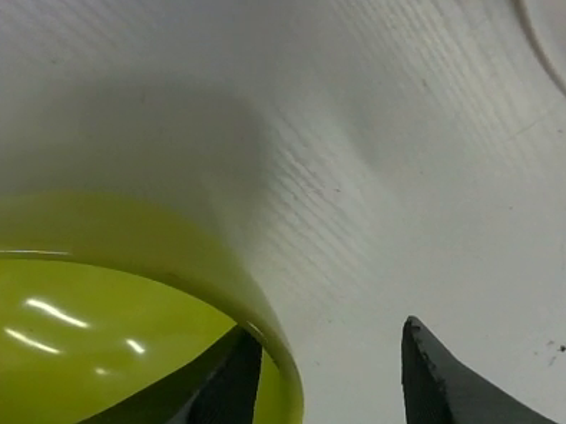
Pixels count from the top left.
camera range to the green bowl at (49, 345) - 18.6 centimeters.
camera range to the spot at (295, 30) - 14.9 centimeters.
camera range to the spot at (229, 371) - 11.0 centimeters.
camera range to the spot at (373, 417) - 23.9 centimeters.
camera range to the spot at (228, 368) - 10.9 centimeters.
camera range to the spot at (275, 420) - 15.2 centimeters.
